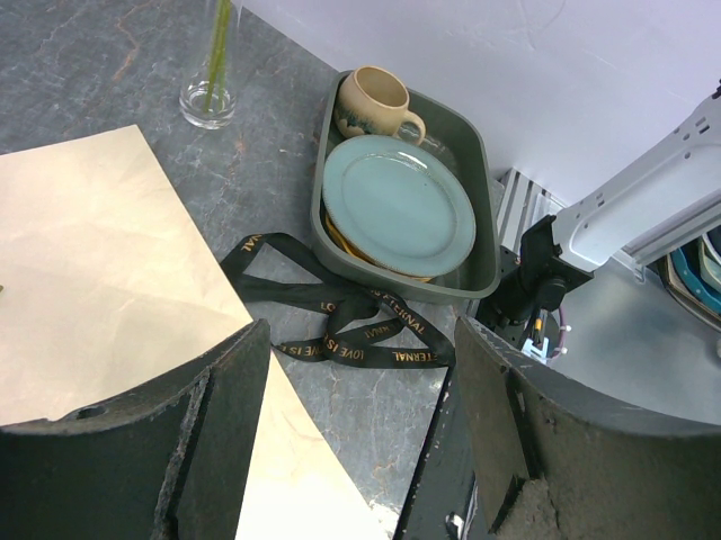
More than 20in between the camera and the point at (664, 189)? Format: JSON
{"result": false}
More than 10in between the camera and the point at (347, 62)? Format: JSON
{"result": true}
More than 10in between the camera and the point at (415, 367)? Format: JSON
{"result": true}
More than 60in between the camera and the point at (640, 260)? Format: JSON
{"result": false}
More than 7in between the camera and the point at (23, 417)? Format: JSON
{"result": true}
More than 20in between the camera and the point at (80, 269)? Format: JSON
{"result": false}
